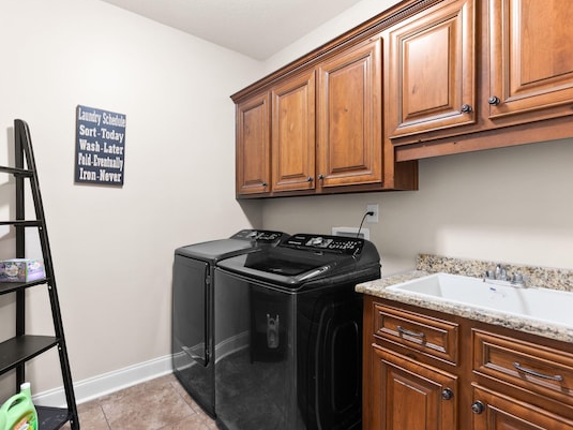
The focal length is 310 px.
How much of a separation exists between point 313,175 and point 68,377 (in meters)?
1.82

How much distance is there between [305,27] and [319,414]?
8.34 ft

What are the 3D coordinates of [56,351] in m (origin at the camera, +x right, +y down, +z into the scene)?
(-1.44, 0.85, 1.85)

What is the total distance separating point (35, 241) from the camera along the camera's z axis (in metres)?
1.76

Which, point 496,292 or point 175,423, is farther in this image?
point 175,423

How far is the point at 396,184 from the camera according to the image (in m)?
1.68

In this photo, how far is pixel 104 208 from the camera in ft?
6.59

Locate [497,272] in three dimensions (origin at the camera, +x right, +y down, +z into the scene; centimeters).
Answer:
(98, 27, 152)

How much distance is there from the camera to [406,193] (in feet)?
6.28

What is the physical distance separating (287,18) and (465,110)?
156 centimetres

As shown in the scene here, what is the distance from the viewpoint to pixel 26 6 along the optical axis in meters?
1.69

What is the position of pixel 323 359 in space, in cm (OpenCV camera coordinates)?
(17, 67, 145)

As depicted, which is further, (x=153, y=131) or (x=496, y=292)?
(x=153, y=131)

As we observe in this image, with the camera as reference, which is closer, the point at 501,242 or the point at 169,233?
the point at 501,242

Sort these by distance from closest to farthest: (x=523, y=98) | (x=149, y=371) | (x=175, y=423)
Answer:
1. (x=523, y=98)
2. (x=175, y=423)
3. (x=149, y=371)

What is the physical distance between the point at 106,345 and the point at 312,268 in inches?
61.5

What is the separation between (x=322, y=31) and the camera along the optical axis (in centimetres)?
239

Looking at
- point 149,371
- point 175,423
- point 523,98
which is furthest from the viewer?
point 149,371

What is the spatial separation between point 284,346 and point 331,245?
2.51ft

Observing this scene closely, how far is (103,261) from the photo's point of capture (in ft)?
6.58

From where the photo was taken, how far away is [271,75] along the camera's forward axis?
2.24m

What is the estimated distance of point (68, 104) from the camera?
6.08ft

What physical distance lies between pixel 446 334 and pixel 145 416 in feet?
5.72
